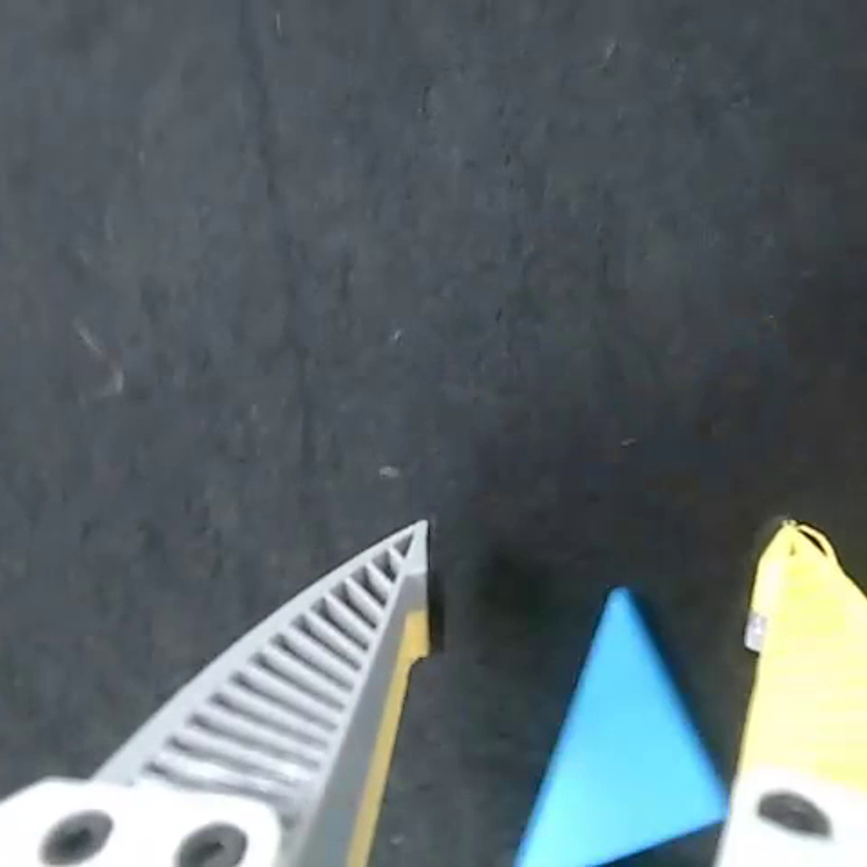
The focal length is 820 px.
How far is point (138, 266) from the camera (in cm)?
14.0
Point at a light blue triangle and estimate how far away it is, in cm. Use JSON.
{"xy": [624, 748], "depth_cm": 11.9}
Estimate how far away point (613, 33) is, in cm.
12.4
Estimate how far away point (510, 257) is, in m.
0.127
